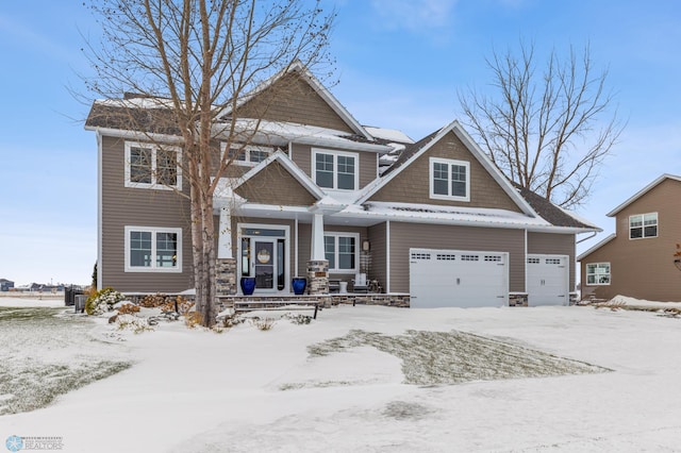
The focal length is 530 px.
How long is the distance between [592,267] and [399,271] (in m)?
15.0

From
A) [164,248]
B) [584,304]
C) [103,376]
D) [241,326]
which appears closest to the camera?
[103,376]

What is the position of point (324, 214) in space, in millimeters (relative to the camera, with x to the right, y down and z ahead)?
(-552, -410, 17672)

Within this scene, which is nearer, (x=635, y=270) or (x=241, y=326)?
(x=241, y=326)

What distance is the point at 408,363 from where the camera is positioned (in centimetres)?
900

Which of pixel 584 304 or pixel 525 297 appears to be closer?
pixel 525 297

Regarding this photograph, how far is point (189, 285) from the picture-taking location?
59.4 ft

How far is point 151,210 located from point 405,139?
13.2 meters

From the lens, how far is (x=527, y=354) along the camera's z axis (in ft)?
33.9

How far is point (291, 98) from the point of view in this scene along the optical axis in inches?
782

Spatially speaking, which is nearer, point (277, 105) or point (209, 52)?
point (209, 52)

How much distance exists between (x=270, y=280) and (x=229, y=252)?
292 cm

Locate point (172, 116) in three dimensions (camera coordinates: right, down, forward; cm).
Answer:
(-416, -273, 1310)

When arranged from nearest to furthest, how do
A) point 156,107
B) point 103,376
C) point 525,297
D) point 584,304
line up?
point 103,376, point 156,107, point 525,297, point 584,304

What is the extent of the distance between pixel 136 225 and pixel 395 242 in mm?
8976

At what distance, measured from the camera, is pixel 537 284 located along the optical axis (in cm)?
2292

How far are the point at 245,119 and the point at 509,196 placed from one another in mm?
11143

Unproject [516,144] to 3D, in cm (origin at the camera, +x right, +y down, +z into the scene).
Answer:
(1114, -522, 3341)

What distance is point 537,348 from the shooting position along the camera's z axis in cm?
1112

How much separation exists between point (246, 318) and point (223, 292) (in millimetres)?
3192

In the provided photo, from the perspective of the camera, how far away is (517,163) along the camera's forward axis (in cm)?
3322

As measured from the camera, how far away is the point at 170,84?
12281 mm

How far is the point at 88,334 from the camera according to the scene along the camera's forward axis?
10.4 metres
